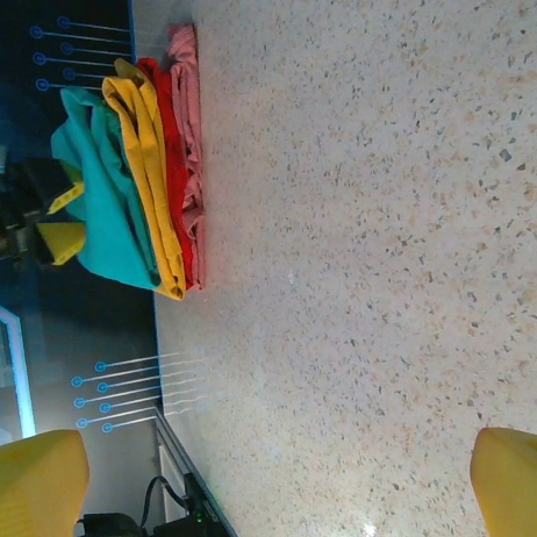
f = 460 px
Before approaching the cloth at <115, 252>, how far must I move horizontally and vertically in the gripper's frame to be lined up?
16.6 centimetres left and 10.9 centimetres down
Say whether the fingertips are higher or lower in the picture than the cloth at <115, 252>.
lower
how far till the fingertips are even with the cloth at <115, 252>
37.1 centimetres
